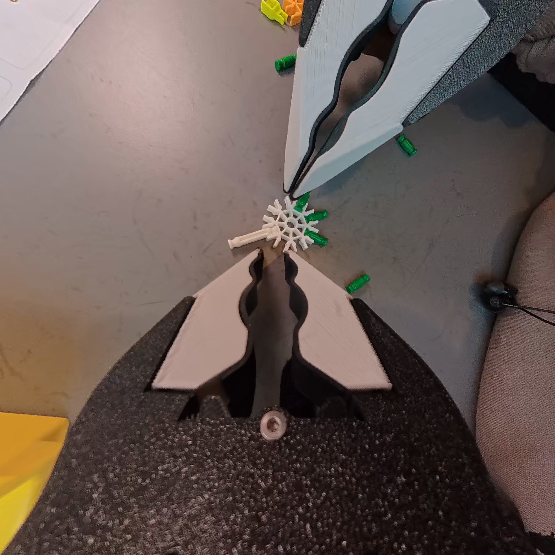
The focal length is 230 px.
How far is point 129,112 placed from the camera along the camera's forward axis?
0.147 m

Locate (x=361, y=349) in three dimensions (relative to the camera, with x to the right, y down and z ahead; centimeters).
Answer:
(2.7, 2.3, 7.5)

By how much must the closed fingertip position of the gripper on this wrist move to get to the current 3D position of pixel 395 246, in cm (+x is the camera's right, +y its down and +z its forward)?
(9.0, -0.9, 2.4)

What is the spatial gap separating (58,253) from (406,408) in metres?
0.179

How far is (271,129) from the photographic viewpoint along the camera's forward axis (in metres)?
0.166

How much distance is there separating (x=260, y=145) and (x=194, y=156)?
0.046m

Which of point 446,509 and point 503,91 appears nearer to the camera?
point 446,509

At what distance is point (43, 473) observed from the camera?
0.082m

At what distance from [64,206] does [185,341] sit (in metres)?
0.126

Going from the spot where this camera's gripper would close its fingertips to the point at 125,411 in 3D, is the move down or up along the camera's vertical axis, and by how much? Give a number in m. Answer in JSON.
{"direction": "down", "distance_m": 0.048}

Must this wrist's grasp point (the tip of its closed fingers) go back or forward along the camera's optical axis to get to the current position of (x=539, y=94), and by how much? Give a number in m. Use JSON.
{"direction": "forward", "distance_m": 0.052}

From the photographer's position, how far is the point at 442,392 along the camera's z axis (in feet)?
0.206

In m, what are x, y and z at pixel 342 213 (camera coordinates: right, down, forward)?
(0.047, -0.047, 0.170)

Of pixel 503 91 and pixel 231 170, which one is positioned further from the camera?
pixel 503 91

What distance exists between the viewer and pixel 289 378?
151mm

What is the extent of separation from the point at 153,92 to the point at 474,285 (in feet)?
0.895

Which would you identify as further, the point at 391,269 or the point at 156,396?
the point at 391,269

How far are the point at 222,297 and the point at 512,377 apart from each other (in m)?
0.207

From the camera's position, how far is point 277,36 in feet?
0.569

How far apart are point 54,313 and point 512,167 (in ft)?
1.182

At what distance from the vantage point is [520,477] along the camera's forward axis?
0.146m

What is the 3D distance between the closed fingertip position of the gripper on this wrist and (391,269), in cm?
8.8

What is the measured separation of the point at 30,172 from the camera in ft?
0.437

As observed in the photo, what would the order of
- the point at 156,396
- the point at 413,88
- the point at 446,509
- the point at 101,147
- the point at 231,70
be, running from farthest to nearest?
the point at 231,70 > the point at 101,147 > the point at 413,88 > the point at 156,396 > the point at 446,509

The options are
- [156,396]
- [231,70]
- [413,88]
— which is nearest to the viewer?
[156,396]

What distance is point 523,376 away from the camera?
0.519 feet

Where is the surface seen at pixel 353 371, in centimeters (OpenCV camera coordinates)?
(2.2, 2.7, 6.8)
